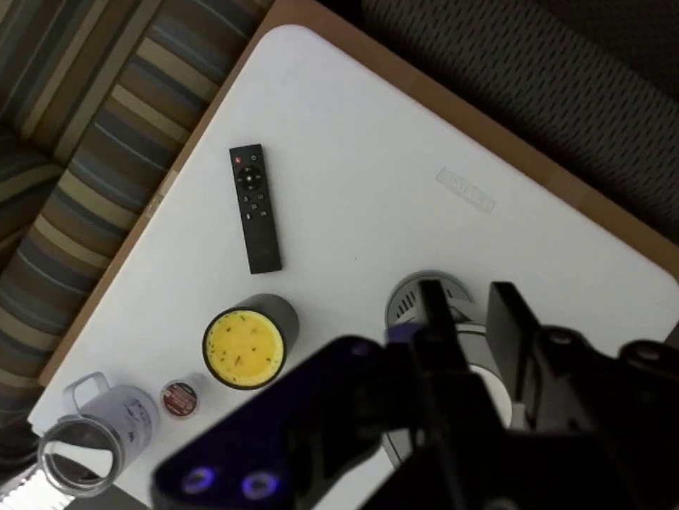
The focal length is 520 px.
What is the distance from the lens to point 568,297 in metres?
0.610

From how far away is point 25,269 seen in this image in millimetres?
732

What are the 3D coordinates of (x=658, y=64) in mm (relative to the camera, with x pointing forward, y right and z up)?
(767, 491, 294)

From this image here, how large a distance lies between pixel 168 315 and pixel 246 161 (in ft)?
0.705

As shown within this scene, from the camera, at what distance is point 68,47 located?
0.906 m

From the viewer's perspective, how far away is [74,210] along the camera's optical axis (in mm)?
713

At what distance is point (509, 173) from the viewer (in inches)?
23.79

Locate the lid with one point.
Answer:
(480, 346)

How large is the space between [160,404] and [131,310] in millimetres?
123

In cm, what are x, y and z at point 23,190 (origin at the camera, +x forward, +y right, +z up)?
(79.8, -46.1, 9.4)

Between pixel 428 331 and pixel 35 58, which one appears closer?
pixel 428 331

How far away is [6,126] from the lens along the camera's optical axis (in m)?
0.925

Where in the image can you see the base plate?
(409, 292)

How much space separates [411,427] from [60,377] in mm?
679

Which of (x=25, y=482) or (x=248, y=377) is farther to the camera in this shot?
(x=25, y=482)

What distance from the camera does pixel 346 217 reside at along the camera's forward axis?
62.7cm

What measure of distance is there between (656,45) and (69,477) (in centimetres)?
97.4

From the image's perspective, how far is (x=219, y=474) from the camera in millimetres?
84

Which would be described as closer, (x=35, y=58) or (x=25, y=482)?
(x=35, y=58)
